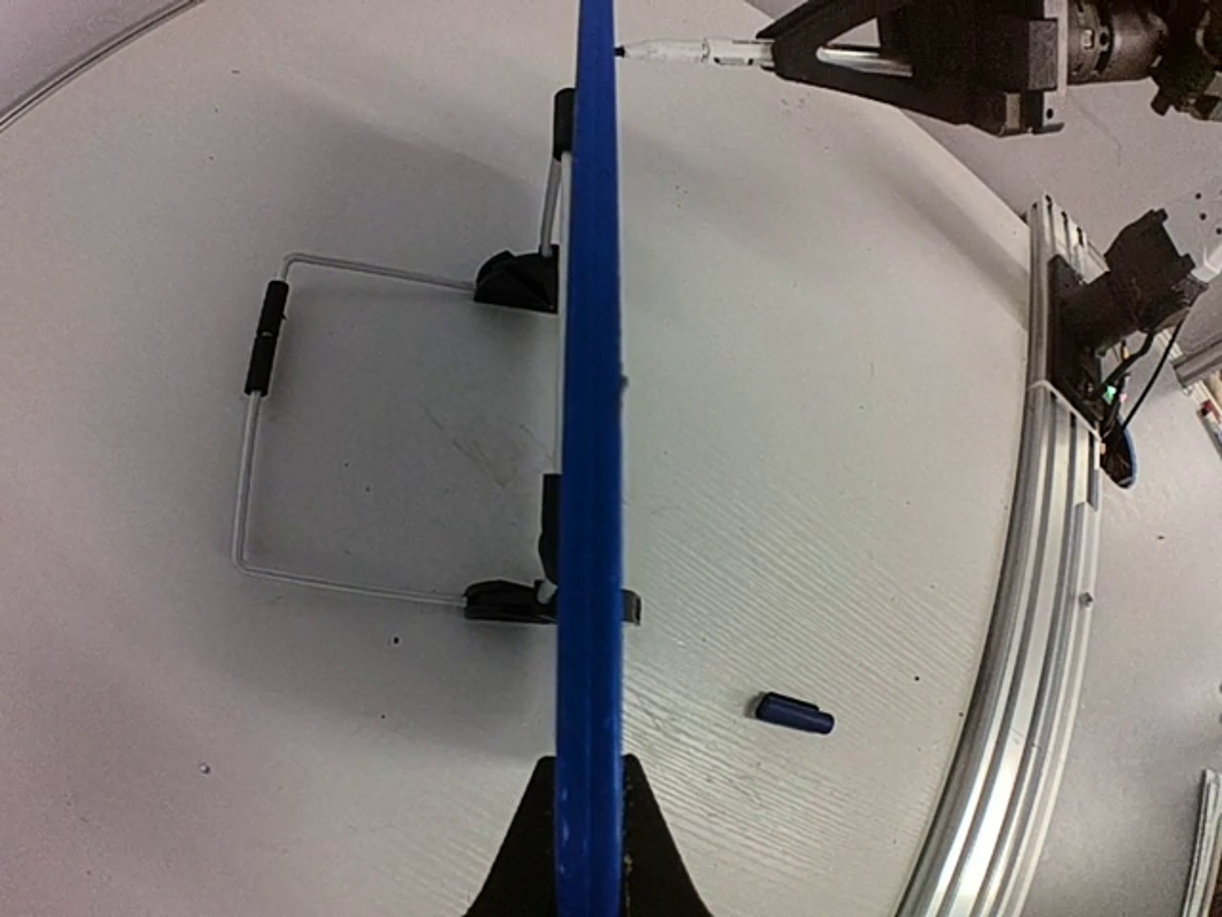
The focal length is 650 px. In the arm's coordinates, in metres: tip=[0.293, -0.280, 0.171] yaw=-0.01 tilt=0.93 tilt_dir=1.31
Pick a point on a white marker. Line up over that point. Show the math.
White marker: pixel (728, 52)
Spot straight below the gripper: (465, 747)
Error right in the image ≈ 0.048 m
Error up in the image ≈ 0.213 m
Image right, in the arm's axes = (cos(yaw), sin(yaw)) = (cos(-0.01), sin(-0.01)) = (1.000, -0.010)
Image up, in the arm's axes = (-sin(yaw), cos(yaw)) = (0.010, 1.000)
Move = error right × image right + error up × image up = 0.048 × (1.000, -0.010) + 0.213 × (0.010, 1.000) = (0.050, 0.213) m
Target = tip + move = (0.293, -0.280) + (0.050, 0.213) = (0.343, -0.067) m
Distance to move = √(0.050² + 0.213²) = 0.219 m
Lined up already (within 0.02 m)? 0.219 ≥ 0.02, so no
